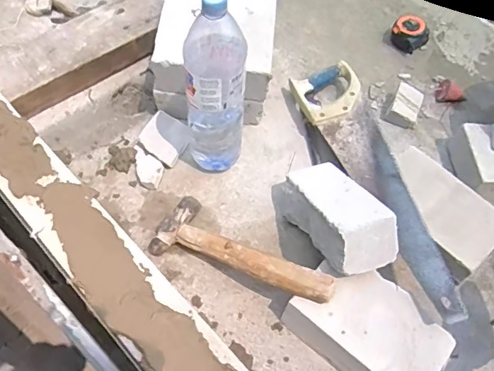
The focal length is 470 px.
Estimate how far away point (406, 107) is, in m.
0.882
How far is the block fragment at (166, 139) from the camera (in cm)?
83.9
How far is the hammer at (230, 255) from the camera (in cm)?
68.2
